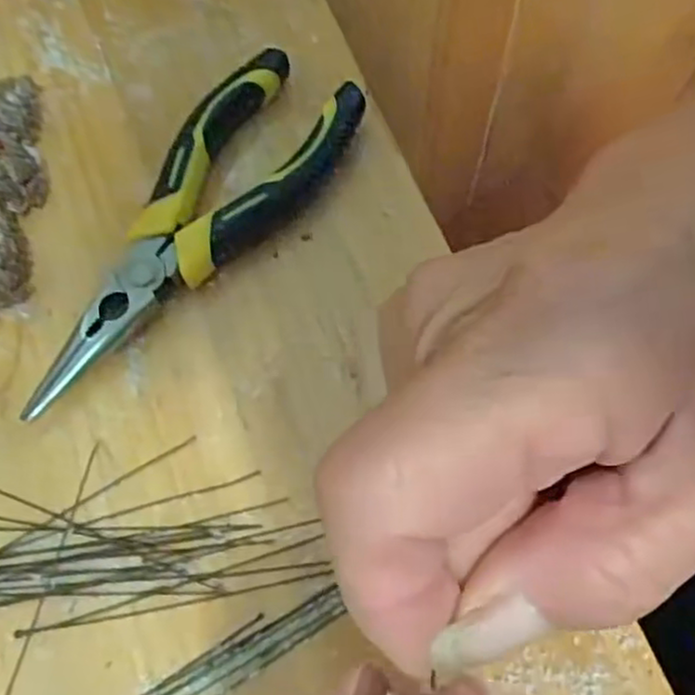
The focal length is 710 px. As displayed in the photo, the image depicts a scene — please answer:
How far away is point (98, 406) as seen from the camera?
237mm

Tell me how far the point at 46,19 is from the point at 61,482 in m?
0.201

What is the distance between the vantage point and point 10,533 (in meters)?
0.221

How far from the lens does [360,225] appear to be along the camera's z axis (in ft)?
0.866

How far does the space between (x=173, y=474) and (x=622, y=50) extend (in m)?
0.610

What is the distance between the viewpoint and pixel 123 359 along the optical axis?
243 millimetres

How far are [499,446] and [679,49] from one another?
2.278 feet

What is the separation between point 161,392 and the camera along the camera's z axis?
0.783 feet

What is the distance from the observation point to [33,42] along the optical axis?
0.300m

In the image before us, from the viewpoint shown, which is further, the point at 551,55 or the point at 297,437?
the point at 551,55

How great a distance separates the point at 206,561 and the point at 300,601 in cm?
3.2

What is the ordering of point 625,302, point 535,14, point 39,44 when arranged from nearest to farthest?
1. point 625,302
2. point 39,44
3. point 535,14

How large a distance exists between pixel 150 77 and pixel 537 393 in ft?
0.821

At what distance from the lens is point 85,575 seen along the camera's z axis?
216 millimetres

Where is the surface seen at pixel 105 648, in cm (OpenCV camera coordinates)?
(-7.1, 8.9, 20.9)

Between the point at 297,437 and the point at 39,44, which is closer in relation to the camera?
the point at 297,437

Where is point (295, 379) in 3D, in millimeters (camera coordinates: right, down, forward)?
(-18, 11, 240)

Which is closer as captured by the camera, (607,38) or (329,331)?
(329,331)

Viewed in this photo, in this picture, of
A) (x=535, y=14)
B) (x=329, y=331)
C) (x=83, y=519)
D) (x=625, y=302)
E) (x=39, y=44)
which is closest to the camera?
(x=625, y=302)

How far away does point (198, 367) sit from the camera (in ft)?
0.794

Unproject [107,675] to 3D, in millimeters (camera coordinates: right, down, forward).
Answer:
(-69, 95, 206)

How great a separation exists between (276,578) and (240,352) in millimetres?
76

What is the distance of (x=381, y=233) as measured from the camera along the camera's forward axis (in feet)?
0.866
